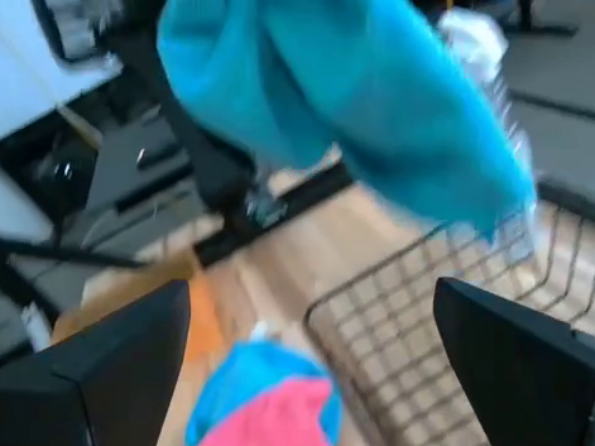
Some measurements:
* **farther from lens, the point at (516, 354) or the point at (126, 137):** the point at (126, 137)
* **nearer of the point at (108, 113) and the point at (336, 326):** the point at (336, 326)
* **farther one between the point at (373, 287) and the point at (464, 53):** the point at (373, 287)
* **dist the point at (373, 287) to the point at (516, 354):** 0.493 meters
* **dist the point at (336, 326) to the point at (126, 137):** 1.191 meters
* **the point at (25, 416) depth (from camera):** 0.045 meters
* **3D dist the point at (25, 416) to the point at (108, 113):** 3.637 meters
